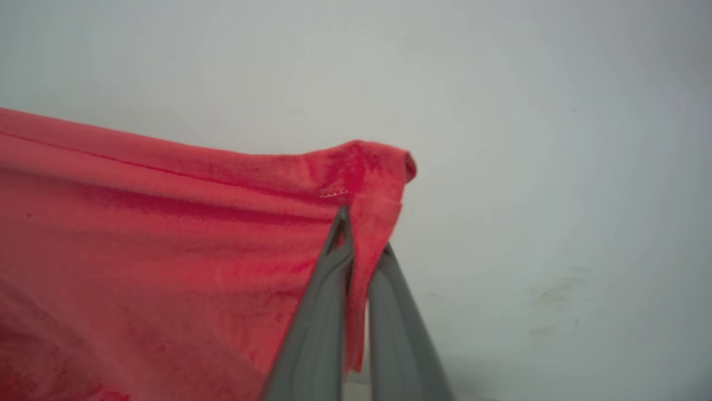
- closer to camera: the surface at (273, 50) or the surface at (563, 332)?
= surface at (273, 50)
- How far is the surface at (370, 95) from where the picture was taken, in centimeters? Round it.
= 38
- What is the direct line distance between the surface at (370, 95) and the surface at (463, 104), in centimeters? Round it.
= 13
